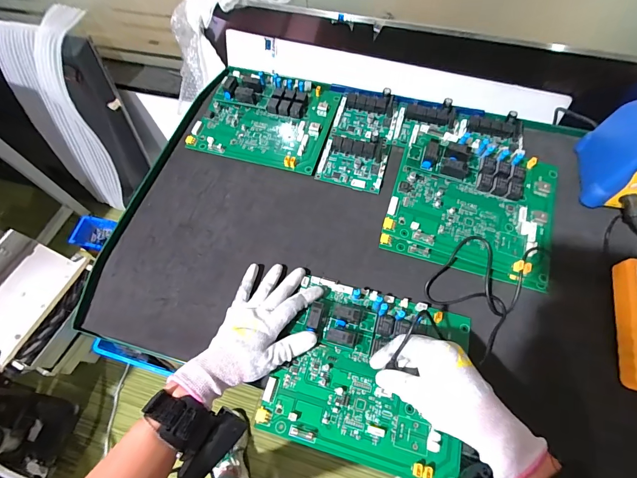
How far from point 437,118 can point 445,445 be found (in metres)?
0.43

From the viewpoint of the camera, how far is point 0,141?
3.425ft

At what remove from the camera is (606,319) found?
0.39 meters

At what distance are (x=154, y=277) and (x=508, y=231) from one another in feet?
1.47

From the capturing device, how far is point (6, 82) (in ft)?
3.35

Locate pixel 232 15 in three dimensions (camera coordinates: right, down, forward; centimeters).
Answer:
(-21.1, -54.9, 83.0)

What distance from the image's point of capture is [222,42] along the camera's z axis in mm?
872

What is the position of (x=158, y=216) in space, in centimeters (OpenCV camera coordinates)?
(-22.3, -3.1, 47.2)

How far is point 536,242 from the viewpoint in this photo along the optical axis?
1.349 feet

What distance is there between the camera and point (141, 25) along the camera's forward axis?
1.54m

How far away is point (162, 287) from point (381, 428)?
11.84 inches

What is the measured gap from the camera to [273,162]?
49.9cm

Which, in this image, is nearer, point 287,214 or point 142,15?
point 287,214

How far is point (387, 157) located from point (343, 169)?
0.07m

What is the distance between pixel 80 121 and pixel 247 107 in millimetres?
895

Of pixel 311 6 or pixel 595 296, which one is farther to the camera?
pixel 311 6

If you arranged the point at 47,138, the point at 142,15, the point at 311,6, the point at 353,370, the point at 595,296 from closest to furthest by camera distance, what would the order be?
the point at 353,370 < the point at 595,296 < the point at 311,6 < the point at 47,138 < the point at 142,15

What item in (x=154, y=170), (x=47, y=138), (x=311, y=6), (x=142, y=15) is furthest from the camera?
(x=142, y=15)

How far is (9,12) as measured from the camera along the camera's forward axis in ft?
3.74

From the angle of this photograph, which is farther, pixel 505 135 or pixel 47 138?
pixel 47 138

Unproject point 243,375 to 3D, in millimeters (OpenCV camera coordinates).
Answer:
(-73, 132, 327)

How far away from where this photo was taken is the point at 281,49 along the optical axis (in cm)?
84.8

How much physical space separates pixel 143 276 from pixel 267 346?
0.656 feet
